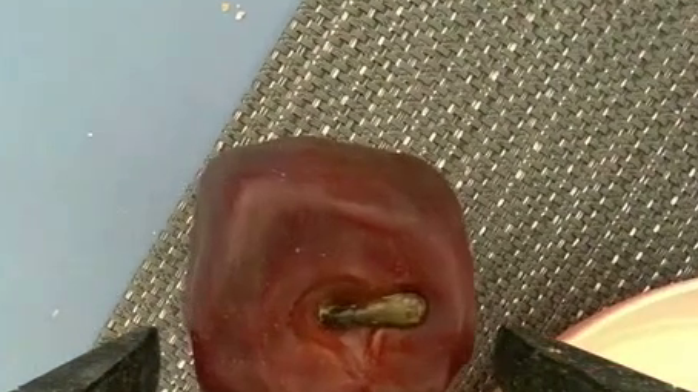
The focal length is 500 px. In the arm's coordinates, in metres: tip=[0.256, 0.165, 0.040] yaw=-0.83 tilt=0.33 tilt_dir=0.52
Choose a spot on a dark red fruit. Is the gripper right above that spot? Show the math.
Dark red fruit: pixel (328, 291)
Going straight down, the gripper lands at: (339, 352)
Gap right in the picture ≈ -0.006 m
Gap up in the picture ≈ 0.016 m
Picture right, in the arm's axes = (cos(yaw), sin(yaw)) = (cos(-0.83), sin(-0.83)) = (0.675, -0.738)
Picture up, in the arm's axes = (-sin(yaw), cos(yaw)) = (0.738, 0.675)
Move = gap right · picture right + gap up · picture up = -0.006 · (0.675, -0.738) + 0.016 · (0.738, 0.675) = (0.008, 0.015) m
New position = tip + move = (0.256, 0.165) + (0.008, 0.015) = (0.264, 0.180) m
Distance to move = √(0.008² + 0.015²) = 0.017 m
Lined up (within 0.02 m)? 0.017 < 0.02, so yes
